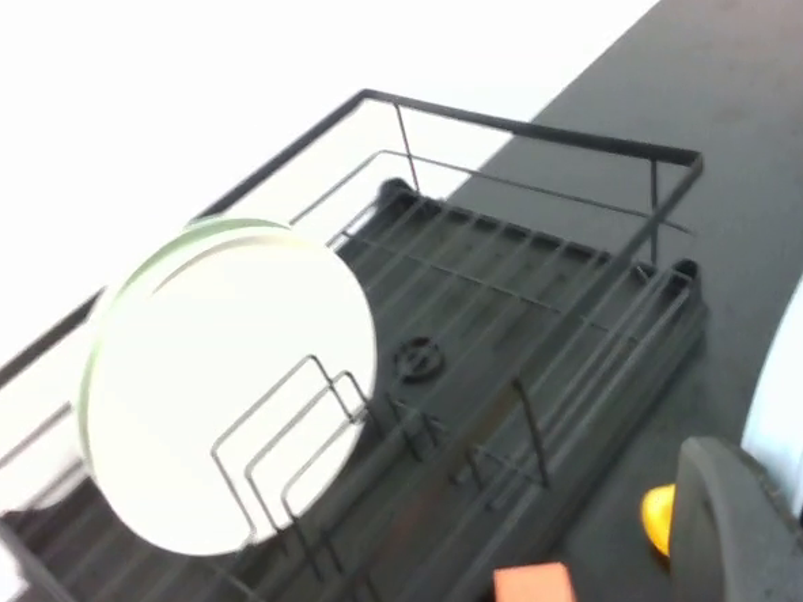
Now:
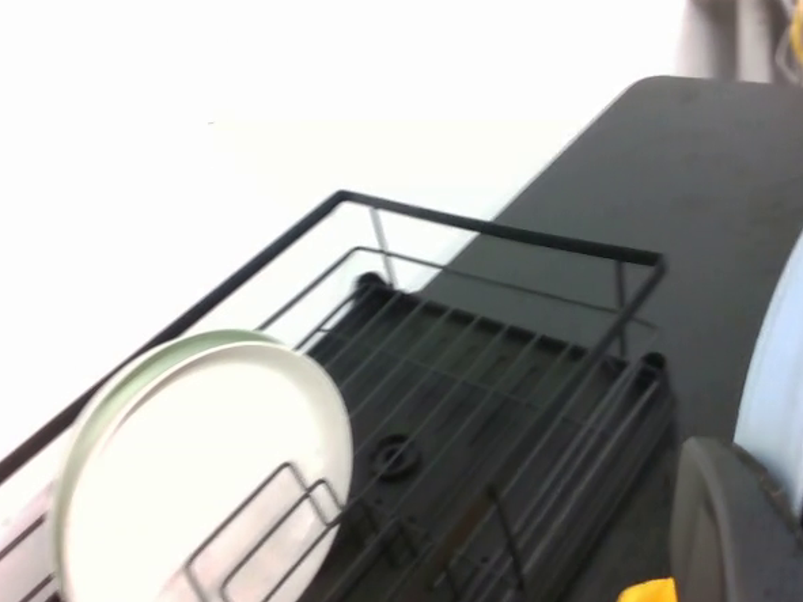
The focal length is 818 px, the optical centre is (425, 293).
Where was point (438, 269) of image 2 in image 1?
[465, 174]
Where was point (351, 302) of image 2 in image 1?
[375, 207]
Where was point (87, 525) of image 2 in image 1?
[114, 404]
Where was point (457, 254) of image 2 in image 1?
[487, 160]
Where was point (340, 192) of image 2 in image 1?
[363, 91]
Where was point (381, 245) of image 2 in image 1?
[407, 148]
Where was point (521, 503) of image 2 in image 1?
[545, 404]
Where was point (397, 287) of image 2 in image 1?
[423, 193]
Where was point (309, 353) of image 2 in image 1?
[332, 253]
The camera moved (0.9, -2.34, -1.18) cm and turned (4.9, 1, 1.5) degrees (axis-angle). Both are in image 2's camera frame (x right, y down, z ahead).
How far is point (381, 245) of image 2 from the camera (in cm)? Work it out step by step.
In image 1: (407, 148)
Lens distortion: small
Without the rotation = (407, 148) rotated by (-4.9, -1, -1.5) degrees = (390, 220)
Disparity in y = 220 - 245 = -25 px
Pixels from centre = 220 - 293 = -73 px
Depth = (focal length * move down - pixels from centre * move ahead) / disparity = (818 * (-2.34) - (-73) * (-1.18)) / (-25) = (-1914.12 - 86.14) / (-25) = -2000.26 / (-25) = 80.0 cm
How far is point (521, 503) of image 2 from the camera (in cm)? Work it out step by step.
In image 1: (545, 404)
Lens distortion: small
Without the rotation = (545, 404) rotated by (-4.9, -1, -1.5) degrees = (536, 473)
Disparity in y = 473 - 503 = -30 px
Pixels from centre = 473 - 293 = 180 px
Depth = (focal length * move down - pixels from centre * move ahead) / disparity = (818 * (-2.34) - 180 * (-1.18)) / (-30) = (-1914.12 - (-212.4)) / (-30) = -1701.72 / (-30) = 56.7 cm
